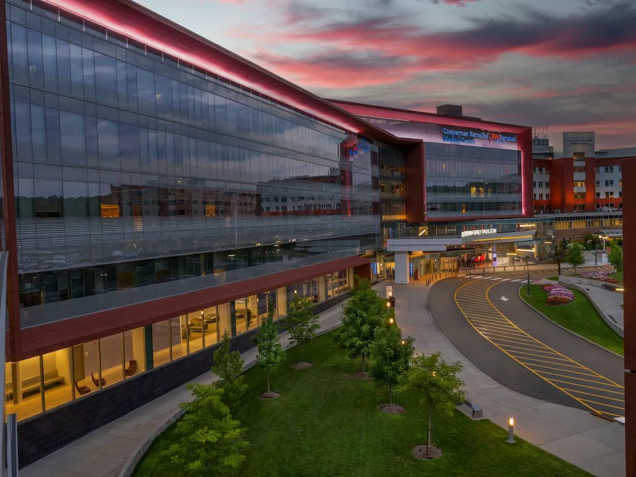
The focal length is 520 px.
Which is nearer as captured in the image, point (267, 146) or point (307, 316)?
point (307, 316)

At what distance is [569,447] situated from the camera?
2061 centimetres

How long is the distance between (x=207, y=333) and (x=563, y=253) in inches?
2494

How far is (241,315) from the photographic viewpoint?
1453 inches

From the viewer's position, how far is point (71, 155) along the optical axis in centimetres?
2398

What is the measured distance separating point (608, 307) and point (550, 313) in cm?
556

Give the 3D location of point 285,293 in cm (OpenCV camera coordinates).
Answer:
(-277, 473, 4424)

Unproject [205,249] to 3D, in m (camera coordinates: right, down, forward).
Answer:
(-7.40, 0.72, 33.81)

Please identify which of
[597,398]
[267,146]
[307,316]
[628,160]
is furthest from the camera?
[267,146]

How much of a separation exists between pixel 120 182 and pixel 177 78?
27.8ft

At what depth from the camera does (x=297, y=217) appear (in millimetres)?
47929

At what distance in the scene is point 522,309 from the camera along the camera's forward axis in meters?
50.5

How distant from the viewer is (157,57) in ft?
98.5

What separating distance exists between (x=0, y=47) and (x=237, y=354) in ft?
52.4

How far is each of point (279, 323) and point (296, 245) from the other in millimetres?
8605

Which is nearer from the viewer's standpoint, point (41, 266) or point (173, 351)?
point (41, 266)

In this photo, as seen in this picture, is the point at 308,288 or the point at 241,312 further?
the point at 308,288

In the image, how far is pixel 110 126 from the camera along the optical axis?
26.3 metres

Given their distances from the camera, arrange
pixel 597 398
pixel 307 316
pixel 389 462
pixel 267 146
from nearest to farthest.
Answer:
pixel 389 462
pixel 597 398
pixel 307 316
pixel 267 146

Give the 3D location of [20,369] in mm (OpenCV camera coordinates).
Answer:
(-12071, 5325, 20869)

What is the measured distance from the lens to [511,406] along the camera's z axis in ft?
83.0

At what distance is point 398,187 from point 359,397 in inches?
2180

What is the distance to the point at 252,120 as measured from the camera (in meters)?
40.2
